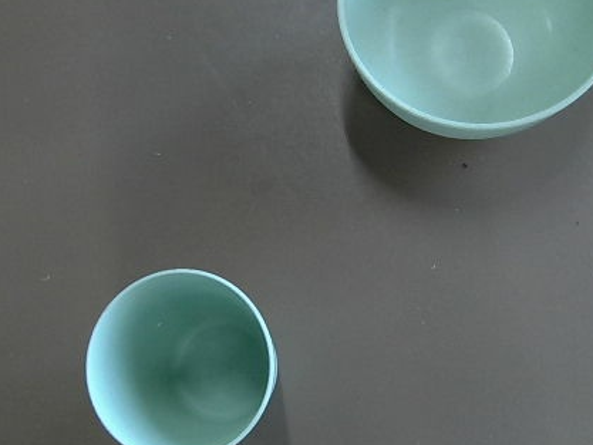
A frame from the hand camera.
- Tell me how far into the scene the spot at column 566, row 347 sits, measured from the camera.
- It's roughly 32.4cm from the lens.
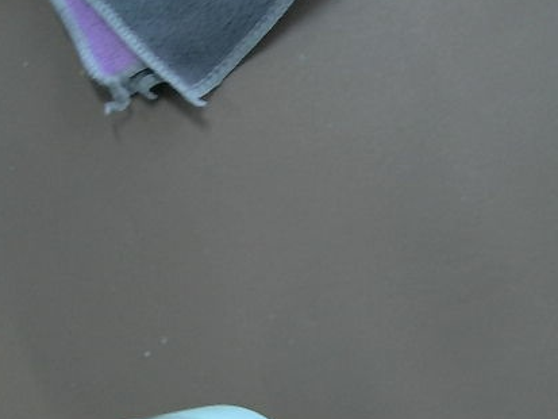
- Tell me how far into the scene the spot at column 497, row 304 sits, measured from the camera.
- It's roughly 24.0cm from the lens.
